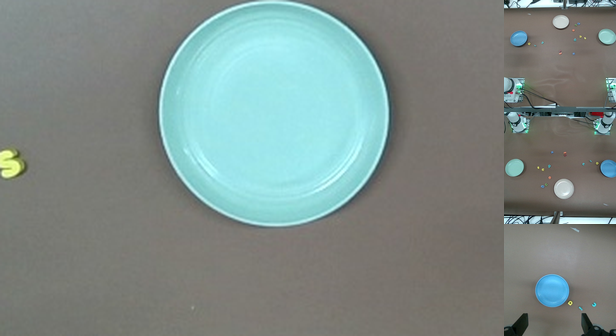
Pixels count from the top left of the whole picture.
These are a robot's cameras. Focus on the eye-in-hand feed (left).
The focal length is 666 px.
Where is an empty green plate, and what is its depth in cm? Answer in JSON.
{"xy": [196, 165], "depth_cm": 59.5}
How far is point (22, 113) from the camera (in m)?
0.601
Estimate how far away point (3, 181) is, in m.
0.610
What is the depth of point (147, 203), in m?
0.615
